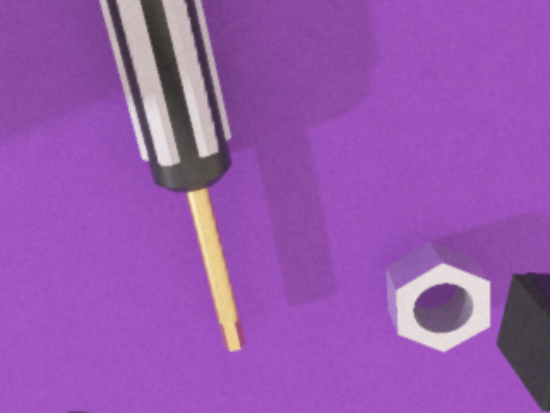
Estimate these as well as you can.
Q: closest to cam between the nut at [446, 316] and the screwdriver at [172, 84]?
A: The screwdriver
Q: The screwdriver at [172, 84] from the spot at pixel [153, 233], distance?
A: 5.8 centimeters
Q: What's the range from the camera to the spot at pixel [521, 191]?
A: 21.7 centimeters
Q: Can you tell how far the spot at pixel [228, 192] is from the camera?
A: 21.0 centimeters
